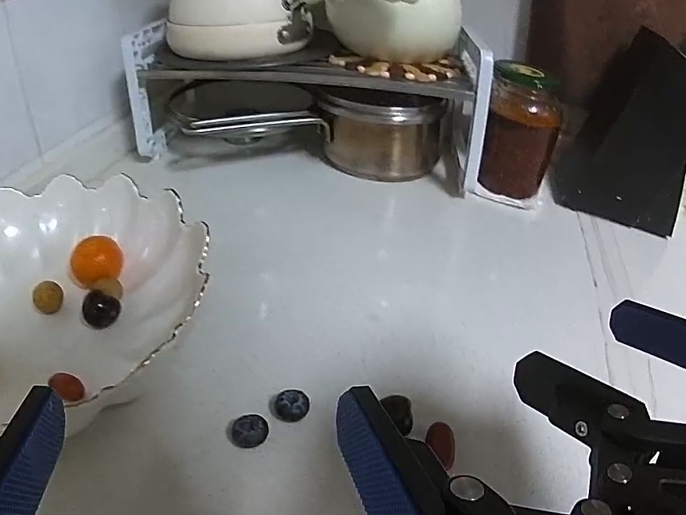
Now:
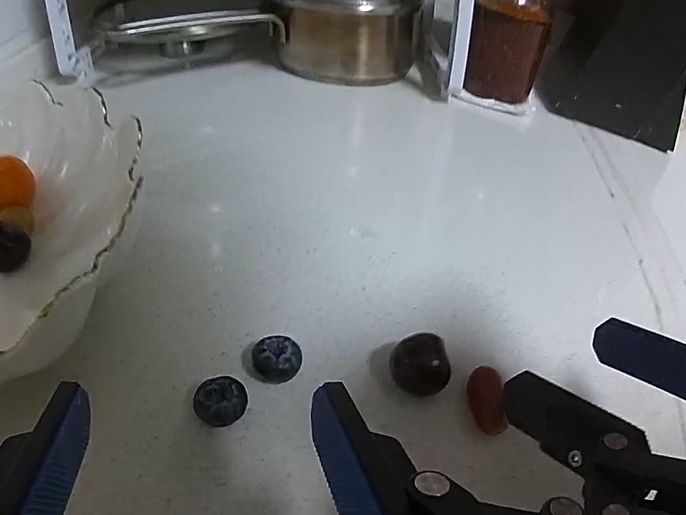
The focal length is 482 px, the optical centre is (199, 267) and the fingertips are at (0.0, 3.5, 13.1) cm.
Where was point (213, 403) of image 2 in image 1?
[244, 431]
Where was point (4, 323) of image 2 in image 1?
[101, 366]
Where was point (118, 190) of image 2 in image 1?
[191, 275]
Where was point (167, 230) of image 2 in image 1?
[224, 294]
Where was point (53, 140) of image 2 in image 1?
[138, 226]
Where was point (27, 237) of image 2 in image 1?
[117, 301]
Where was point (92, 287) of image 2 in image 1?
[172, 347]
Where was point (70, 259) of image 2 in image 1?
[152, 323]
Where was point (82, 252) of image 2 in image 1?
[161, 319]
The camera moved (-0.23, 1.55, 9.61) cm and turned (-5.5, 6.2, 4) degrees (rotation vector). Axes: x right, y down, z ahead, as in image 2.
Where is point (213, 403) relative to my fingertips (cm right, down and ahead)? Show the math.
Match in image 1: (244, 431)
Lens distortion: too large to triangulate
Depth by eye: about 19.1 cm
Right of the camera: about 0.6 cm
Down from the camera: about 5.6 cm
Offset = (right, down, depth) - fingertips = (0.6, 5.6, 19.1) - (0.0, 3.5, 13.1) = (0.6, 2.1, 6.0) cm
Would closing now pinch that exact spot? no
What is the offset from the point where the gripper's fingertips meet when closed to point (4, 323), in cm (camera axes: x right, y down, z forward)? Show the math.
Match in image 1: (101, 366)
Lens distortion: too large to triangulate
Depth by eye: about 23.7 cm
Right of the camera: about -10.2 cm
Down from the camera: about 2.9 cm
Offset = (right, down, depth) - fingertips = (-10.2, 2.9, 23.7) - (0.0, 3.5, 13.1) = (-10.2, -0.6, 10.6) cm
Would closing now pinch that exact spot? no
